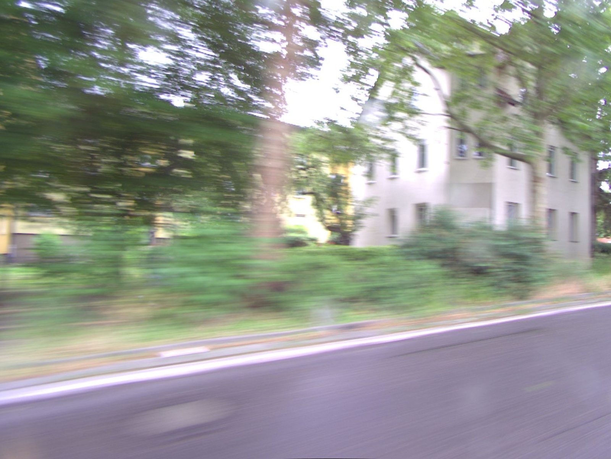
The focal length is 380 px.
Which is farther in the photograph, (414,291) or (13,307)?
(13,307)

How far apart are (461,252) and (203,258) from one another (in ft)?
17.0

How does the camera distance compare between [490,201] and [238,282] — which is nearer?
[238,282]

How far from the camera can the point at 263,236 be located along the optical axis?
219 inches

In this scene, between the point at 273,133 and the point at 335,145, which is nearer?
the point at 273,133

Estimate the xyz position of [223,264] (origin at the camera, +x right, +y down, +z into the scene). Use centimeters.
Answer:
(-111, 46, 524)

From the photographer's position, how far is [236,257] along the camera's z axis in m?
5.53

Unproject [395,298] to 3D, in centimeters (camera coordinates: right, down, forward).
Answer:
(151, 111, 621)

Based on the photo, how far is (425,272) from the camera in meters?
6.94

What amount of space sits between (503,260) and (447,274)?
1197 mm

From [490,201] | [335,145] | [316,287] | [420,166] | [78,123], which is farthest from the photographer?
[420,166]

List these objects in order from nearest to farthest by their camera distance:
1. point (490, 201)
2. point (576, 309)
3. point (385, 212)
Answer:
point (576, 309), point (490, 201), point (385, 212)

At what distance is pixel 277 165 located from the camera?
629 centimetres

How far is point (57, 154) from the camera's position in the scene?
11.8 metres

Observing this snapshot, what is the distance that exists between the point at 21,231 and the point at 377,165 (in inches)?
1035

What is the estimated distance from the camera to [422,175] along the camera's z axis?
1840 centimetres

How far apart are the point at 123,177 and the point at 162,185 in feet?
3.20

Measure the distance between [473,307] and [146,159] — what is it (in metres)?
10.7

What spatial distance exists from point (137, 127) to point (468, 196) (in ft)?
44.2

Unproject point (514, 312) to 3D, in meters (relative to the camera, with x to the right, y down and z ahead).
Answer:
(3.84, 1.46, 6.64)

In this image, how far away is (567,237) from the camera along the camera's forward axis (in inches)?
766

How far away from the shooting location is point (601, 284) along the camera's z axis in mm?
9113

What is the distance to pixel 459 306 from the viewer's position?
21.7 ft
